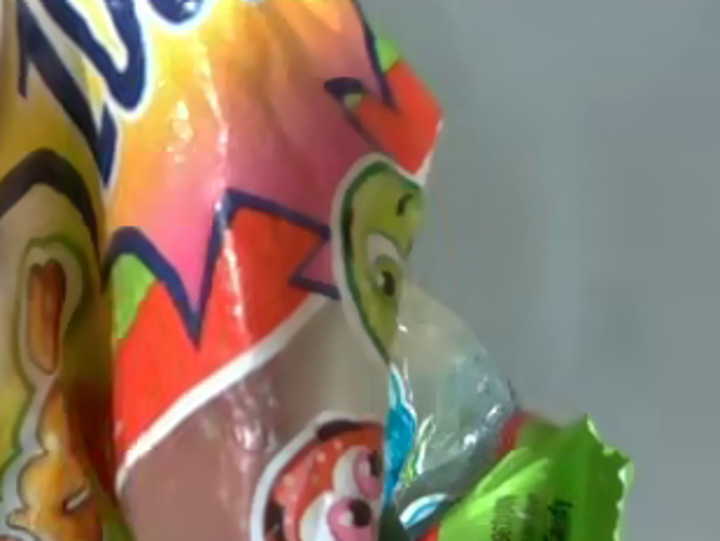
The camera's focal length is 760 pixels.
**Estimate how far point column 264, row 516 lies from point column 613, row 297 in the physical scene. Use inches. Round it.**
4 inches

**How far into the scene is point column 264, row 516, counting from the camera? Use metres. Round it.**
0.06 metres

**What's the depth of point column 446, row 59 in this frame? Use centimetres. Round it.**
14 centimetres

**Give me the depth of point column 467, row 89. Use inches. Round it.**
6 inches

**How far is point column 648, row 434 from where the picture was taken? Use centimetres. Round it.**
16 centimetres

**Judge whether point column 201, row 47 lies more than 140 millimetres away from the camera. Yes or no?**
No

